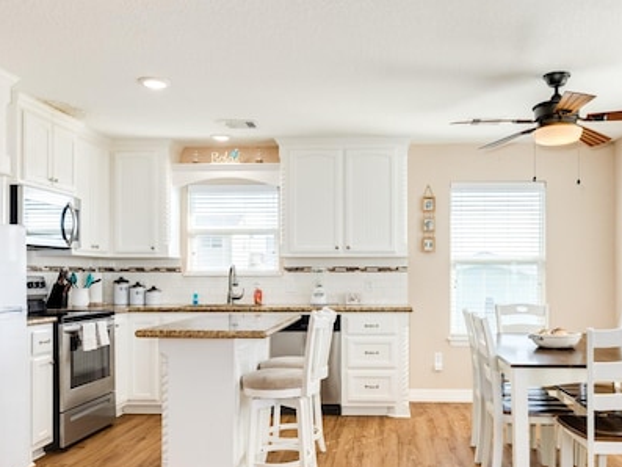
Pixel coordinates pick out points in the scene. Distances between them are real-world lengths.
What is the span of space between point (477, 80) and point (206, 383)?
2473 millimetres

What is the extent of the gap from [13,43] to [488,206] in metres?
3.98

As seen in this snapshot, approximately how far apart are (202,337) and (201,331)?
0.11 feet

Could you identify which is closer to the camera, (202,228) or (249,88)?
(249,88)

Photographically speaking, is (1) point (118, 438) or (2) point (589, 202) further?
(2) point (589, 202)

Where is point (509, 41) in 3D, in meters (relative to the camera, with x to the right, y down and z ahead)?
(1.07, -1.02, 2.91)

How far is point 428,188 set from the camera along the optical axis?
527 cm

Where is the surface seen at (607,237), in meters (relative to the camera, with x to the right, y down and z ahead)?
(2.85, 0.04, 5.02)

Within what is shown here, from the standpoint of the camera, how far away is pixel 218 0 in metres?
2.64

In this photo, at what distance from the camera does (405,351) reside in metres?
4.59

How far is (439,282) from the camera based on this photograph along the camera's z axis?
519cm

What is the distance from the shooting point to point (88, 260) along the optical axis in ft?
17.2

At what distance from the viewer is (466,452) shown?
11.7 feet

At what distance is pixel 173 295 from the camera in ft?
17.9

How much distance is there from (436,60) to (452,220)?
7.60 ft

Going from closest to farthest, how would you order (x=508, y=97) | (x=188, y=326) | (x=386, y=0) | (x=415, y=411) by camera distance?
(x=386, y=0)
(x=188, y=326)
(x=508, y=97)
(x=415, y=411)

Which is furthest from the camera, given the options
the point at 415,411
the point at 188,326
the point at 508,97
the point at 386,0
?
the point at 415,411

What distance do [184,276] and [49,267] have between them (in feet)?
3.89

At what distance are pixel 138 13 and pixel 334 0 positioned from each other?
96 cm

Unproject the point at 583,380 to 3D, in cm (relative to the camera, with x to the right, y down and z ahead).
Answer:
(136, 73, 256)

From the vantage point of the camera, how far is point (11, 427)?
10.9 ft

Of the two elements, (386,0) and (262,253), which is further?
(262,253)

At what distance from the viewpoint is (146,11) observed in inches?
109
